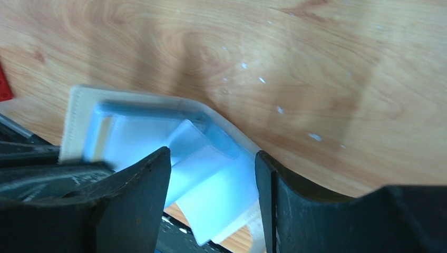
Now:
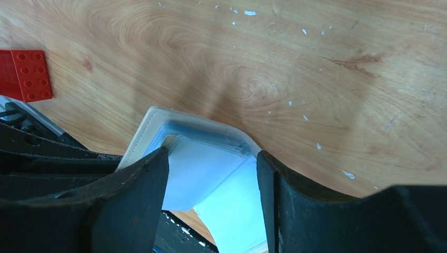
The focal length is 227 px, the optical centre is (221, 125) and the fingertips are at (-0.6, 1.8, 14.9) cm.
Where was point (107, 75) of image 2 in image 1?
[61, 65]
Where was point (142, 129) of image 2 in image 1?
[71, 114]
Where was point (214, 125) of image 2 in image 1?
[162, 100]
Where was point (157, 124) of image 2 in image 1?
[88, 106]
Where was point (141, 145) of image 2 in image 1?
[78, 132]
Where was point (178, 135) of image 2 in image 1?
[114, 114]
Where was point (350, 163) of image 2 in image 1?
[314, 124]
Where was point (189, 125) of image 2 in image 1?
[129, 103]
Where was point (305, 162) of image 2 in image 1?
[269, 130]
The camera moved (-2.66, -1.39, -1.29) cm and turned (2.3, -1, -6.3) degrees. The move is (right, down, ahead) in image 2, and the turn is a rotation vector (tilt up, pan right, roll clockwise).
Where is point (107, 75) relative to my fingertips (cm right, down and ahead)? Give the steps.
Match in image 1: (61, 65)
Lens distortion: small
With the camera's turn undone = (61, 65) rotated by (-2.3, 1, 6.3) degrees = (75, 59)
Shift in x = 75 - 107 = -32 px
Pixels from centre = 75 - 221 = -146 px
Depth = (focal length * move right - pixels from centre * move ahead) / shift = (227 * (-2.66) - (-146) * (-1.29)) / (-32) = (-603.82 - 188.34) / (-32) = -792.16 / (-32) = 24.8 cm
Right of the camera = (x - centre x) * depth / focal length = (107 - 221) * 24.8 / 227 = -12.5 cm
Down from the camera = (y - centre y) * depth / focal length = (75 - 125) * 24.8 / 227 = -5.5 cm
Offset = (right, down, depth) - fingertips = (-12.5, -5.5, 24.8) - (-0.6, 1.8, 14.9) = (-11.9, -7.3, 9.9) cm
Between the fingers? no
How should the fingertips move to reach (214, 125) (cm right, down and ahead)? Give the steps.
Match in image 1: (162, 100)
Lens distortion: small
With the camera's turn undone = (162, 100) rotated by (-2.3, 1, 6.3) degrees = (169, 103)
Shift in x = 169 - 214 = -45 px
Pixels from centre = 169 - 221 = -52 px
Depth = (focal length * move right - pixels from centre * move ahead) / shift = (227 * (-2.66) - (-52) * (-1.29)) / (-45) = (-603.82 - 67.08) / (-45) = -670.9 / (-45) = 14.9 cm
Right of the camera = (x - centre x) * depth / focal length = (214 - 221) * 14.9 / 227 = -0.5 cm
Down from the camera = (y - centre y) * depth / focal length = (125 - 125) * 14.9 / 227 = 0.0 cm
Offset = (right, down, depth) - fingertips = (-0.5, 0.0, 14.9) - (-0.6, 1.8, 14.9) = (0.1, -1.8, 0.0) cm
Between the fingers? maybe
